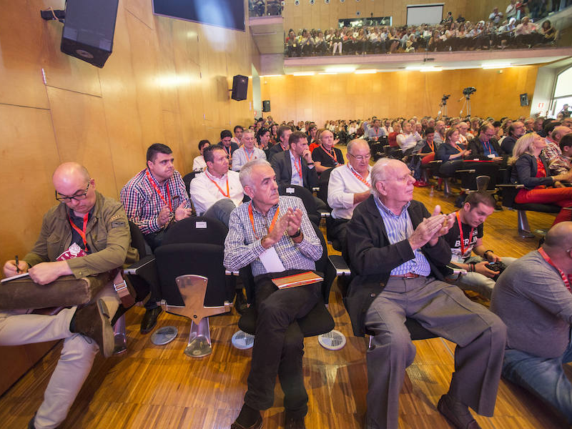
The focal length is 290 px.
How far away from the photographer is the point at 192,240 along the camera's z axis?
203cm

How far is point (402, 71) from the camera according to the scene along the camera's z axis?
18.6 meters

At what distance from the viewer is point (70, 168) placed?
5.51 ft

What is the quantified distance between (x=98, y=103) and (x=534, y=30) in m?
18.3

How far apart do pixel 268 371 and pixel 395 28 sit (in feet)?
60.7

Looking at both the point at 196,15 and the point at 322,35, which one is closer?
the point at 196,15

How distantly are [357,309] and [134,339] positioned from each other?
5.71 feet

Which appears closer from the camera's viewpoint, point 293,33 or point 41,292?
point 41,292

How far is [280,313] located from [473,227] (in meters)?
1.82

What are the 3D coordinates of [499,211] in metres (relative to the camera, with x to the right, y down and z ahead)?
(3.65, -0.04, 5.24)

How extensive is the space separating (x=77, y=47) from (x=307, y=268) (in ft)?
7.93

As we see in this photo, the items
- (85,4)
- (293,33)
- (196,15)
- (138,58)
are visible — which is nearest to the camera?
(85,4)

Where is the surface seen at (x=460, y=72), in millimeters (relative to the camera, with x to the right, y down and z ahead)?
(10444, -8545, 18271)

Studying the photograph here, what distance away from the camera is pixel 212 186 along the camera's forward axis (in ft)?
10.0

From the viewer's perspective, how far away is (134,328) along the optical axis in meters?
2.38

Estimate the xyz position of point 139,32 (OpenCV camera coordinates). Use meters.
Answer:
(-1.82, -2.25, 3.57)

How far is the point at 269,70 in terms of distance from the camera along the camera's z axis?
16.5m

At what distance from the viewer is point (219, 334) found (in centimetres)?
230

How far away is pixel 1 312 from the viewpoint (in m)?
1.51

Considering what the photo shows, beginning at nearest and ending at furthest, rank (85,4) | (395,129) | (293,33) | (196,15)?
(85,4)
(196,15)
(395,129)
(293,33)

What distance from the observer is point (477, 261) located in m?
2.55

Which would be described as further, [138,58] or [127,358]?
[138,58]

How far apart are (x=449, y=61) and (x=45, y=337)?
17.6 m
